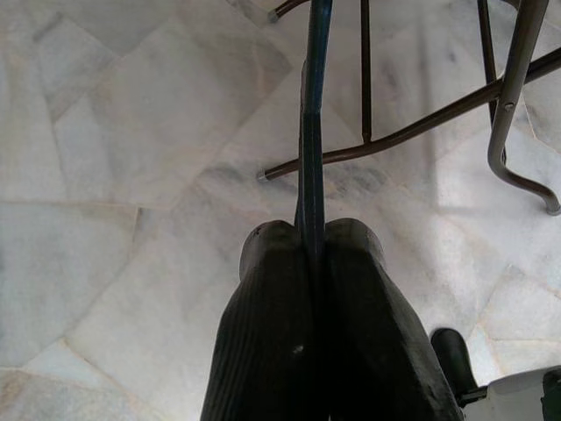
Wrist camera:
I'd like the distance from the camera to the spot at pixel (326, 23). Report lengths in inches. A rough figure will do. -> 3 in.
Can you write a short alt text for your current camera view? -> Black gripper fingers close on a thin dark blue object above a pale marble-like floor, with bent metal legs nearby.
How far apart, point to point, are the spot at (516, 96) and the spot at (314, 132) (inches)? A rough figure will do. -> 17 in.
Camera-to-pale marble floor at (114, 175) range (inches)? A rough figure will do. -> 29 in.
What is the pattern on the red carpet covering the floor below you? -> The floor isn't covered in red carpet; it is pale, marble-like stone.
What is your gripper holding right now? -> A thin, dark blue strip-like object
